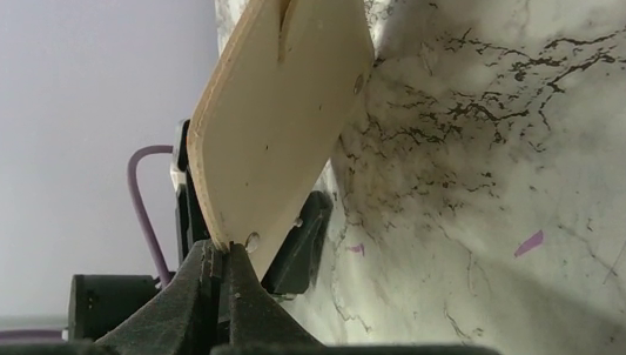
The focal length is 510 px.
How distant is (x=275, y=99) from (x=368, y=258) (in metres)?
0.105

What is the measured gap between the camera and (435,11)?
0.156 m

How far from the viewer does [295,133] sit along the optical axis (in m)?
0.170

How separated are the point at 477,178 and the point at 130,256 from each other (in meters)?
0.757

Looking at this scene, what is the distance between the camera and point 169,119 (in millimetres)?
781

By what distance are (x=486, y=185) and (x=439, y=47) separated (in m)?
0.044

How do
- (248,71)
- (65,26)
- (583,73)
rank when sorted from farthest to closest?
(65,26) → (248,71) → (583,73)

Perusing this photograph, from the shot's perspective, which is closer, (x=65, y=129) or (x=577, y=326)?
(x=577, y=326)

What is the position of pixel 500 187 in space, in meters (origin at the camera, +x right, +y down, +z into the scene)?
(0.046, 0.003, 0.134)

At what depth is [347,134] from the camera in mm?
239

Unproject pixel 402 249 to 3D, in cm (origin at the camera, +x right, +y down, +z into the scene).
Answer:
(3.2, 2.7, 19.3)

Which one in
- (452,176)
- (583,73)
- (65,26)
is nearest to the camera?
(583,73)

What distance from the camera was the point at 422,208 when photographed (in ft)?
0.574

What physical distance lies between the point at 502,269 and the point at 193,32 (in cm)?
71.4

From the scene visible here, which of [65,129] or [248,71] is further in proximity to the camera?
[65,129]

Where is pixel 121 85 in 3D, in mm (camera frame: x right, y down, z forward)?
(-294, -142, 752)

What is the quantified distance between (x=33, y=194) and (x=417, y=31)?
74.5 cm

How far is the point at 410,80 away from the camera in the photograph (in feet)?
0.570

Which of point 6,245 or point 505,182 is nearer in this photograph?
point 505,182

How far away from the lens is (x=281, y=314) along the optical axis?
0.293 ft

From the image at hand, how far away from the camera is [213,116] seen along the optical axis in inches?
4.70

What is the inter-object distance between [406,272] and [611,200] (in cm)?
9.5

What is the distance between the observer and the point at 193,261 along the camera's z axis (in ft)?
0.388
